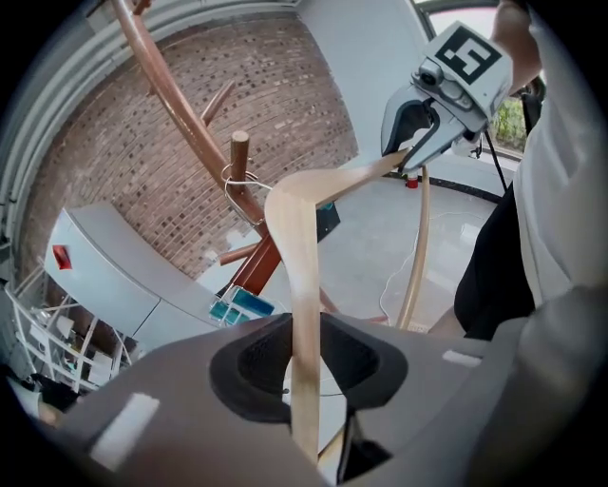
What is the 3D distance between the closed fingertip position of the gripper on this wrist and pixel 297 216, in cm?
7.9

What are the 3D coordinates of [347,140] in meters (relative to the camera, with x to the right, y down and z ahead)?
(0.577, -1.332, 1.600)

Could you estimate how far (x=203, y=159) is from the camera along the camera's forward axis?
0.148m

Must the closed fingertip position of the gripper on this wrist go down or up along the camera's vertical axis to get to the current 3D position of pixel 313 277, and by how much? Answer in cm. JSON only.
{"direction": "up", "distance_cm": 2.5}

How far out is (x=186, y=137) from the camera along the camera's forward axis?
4.94 inches

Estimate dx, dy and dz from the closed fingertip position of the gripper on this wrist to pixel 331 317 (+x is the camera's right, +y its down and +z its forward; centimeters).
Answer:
(1.3, 0.2, -1.2)

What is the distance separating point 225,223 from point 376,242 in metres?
1.368

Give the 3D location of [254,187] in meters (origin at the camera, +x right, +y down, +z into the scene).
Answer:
(-0.471, -0.523, 1.293)

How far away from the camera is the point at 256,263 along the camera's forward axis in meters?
0.193

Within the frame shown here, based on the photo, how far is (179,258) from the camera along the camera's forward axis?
3.657 feet

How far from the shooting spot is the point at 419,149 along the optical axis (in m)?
0.124

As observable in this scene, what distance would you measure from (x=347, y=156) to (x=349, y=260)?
56.66 inches

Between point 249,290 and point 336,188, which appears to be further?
point 249,290

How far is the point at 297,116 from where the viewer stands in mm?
1189

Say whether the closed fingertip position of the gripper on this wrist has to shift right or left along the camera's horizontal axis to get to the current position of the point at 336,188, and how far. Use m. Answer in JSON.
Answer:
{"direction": "right", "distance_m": 0.026}

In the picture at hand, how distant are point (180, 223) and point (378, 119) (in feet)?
7.715

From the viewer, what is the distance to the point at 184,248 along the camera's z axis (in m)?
1.122

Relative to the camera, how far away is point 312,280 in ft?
0.367

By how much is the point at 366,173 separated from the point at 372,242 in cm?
111.3

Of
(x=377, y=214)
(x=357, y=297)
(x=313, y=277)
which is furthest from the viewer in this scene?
(x=377, y=214)

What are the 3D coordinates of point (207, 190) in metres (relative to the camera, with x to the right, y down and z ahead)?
(-0.827, -0.446, 1.070)

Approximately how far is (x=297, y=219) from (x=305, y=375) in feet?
0.440

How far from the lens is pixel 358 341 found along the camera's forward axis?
63mm

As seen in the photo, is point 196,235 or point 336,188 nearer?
point 336,188

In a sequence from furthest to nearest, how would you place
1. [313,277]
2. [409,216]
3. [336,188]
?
[409,216] → [336,188] → [313,277]

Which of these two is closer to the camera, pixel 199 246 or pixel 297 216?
pixel 297 216

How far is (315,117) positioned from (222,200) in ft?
4.335
